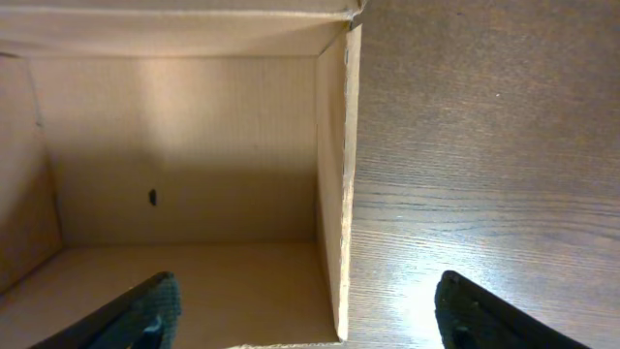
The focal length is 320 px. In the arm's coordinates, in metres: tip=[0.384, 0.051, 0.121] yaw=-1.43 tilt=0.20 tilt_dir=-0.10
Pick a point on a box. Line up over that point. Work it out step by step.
Box: at (179, 101)
Spot straight below the gripper: (300, 174)
Offset right in the image ≈ -0.080 m
Offset up in the image ≈ 0.051 m
Image right, in the arm's axes = (cos(yaw), sin(yaw)) = (cos(-1.43), sin(-1.43)) = (0.140, -0.990)
Image up, in the arm's axes = (-sin(yaw), cos(yaw)) = (0.990, 0.140)
Move = offset right × image right + offset up × image up = -0.080 × (0.140, -0.990) + 0.051 × (0.990, 0.140) = (0.039, 0.086) m
Target = tip + move = (0.384, 0.051) + (0.039, 0.086) = (0.423, 0.137) m
Length of the move = √(0.039² + 0.086²) = 0.094 m
Lined up before the move (within 0.02 m)? 0.094 ≥ 0.02, so no
